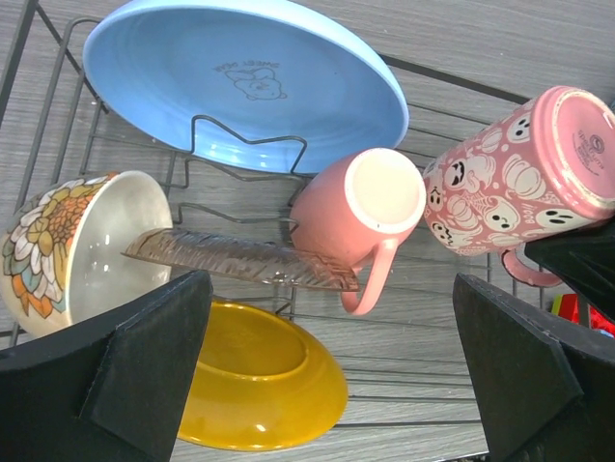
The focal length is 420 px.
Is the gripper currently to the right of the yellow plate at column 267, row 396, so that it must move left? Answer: Yes.
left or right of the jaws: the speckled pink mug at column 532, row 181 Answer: Right, as far as I can tell.
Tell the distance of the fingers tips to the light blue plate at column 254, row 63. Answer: Approximately 16.9 centimetres.
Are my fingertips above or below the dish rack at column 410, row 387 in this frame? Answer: In the frame, the fingertips are above the dish rack at column 410, row 387.
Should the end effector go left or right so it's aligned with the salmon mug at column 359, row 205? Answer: Going by the photo, right.
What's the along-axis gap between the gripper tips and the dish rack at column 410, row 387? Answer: Roughly 5.4 centimetres ahead of the tips.
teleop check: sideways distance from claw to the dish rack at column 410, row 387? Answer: Something like 7.0 centimetres right.
